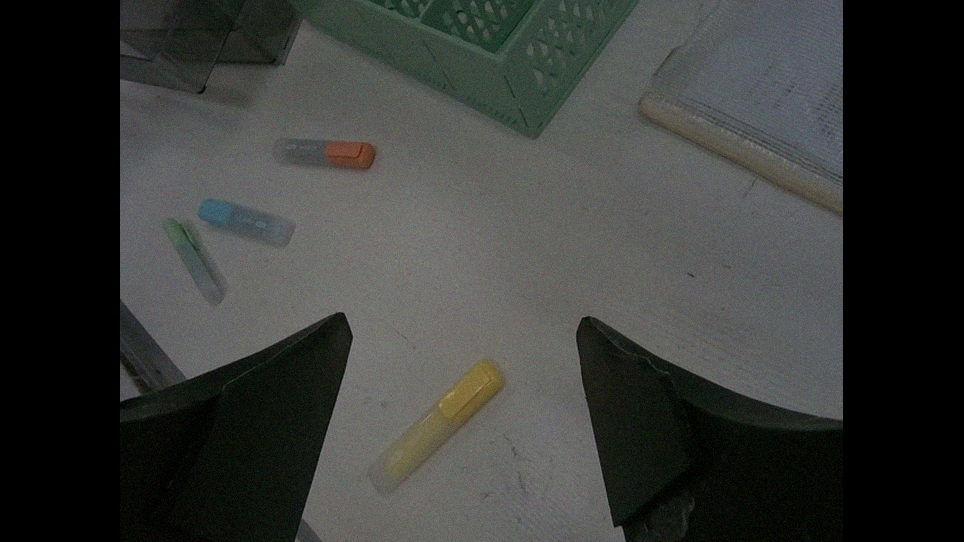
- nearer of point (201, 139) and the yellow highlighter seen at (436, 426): The yellow highlighter seen at (436, 426).
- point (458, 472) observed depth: 30.2 cm.
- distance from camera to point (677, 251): 29.1 cm.
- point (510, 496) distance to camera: 28.6 cm.
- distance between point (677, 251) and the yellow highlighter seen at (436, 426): 20.0 cm.
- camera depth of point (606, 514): 26.4 cm.
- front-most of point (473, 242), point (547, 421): Point (547, 421).
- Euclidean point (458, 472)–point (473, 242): 16.7 cm.
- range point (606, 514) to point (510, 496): 6.1 cm.
